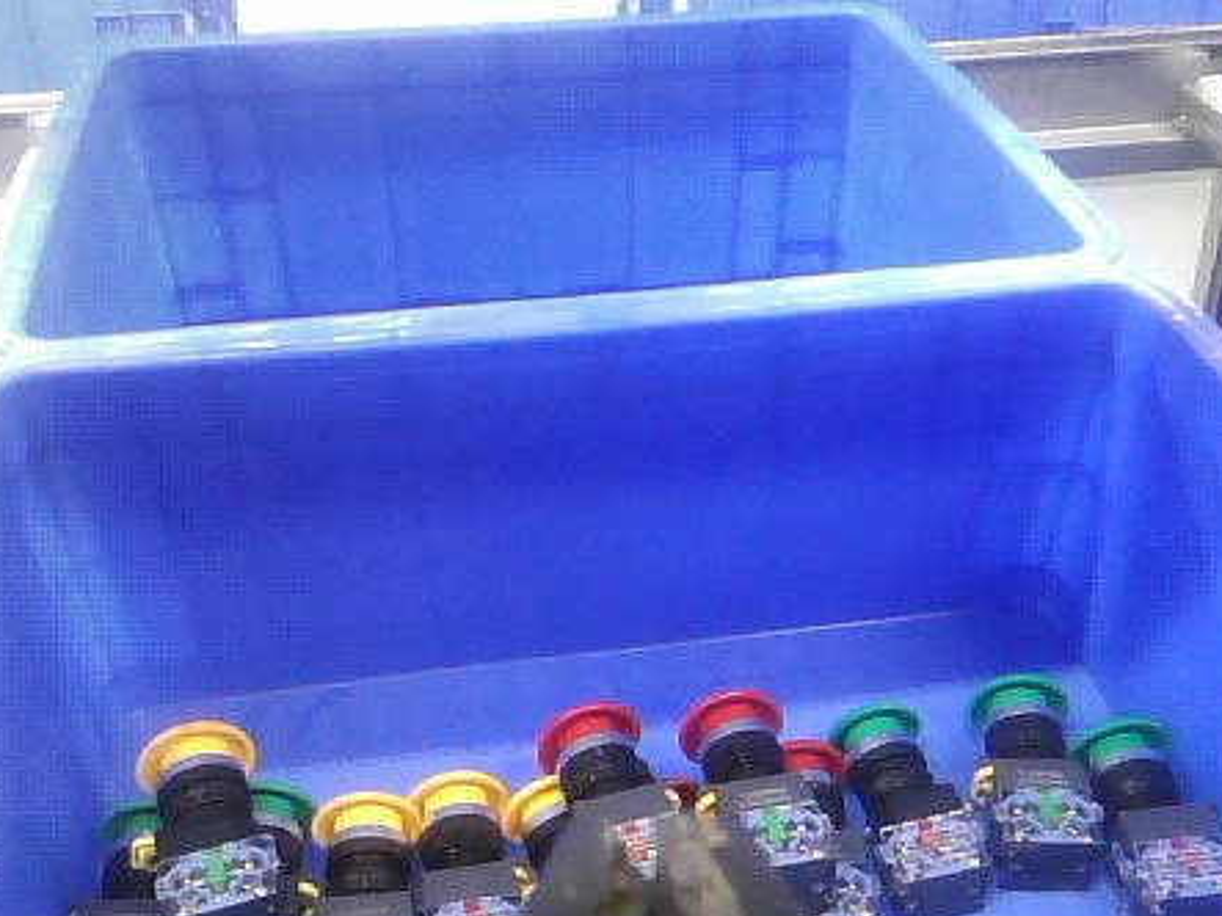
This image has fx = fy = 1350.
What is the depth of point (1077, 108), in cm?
117.5
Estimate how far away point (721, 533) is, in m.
0.54
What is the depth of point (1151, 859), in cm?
45.9
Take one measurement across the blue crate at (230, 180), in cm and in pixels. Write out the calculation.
Physical size ≈ 42.9 cm
Opposite edges: (23, 199), (1013, 130)
Size in the image = √((1013 − 23)² + (199 − 130)²) = 992 px
